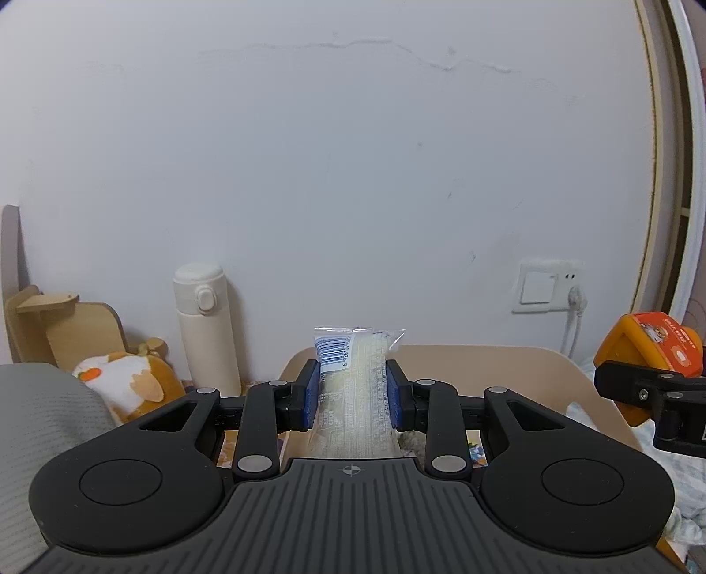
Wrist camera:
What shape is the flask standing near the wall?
It is a tall, upright cylinder with a rounded lid.
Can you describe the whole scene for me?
A black two-fingered gripper is in front of a plain pale wall, with a clear plastic packet between its fingers and a beige bin behind. A cream flask, an orange and white plush toy and something grey and textured are to the left. To the right are an orange object with a red label, some pale fabric and a wall socket with a white plug in it.
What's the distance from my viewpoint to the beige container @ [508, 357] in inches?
12.9
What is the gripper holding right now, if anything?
It has a clear plastic packet with pale contents and a blue-striped label between its fingers.
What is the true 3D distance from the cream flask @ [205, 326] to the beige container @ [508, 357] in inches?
13.3
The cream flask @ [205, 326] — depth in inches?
13.6
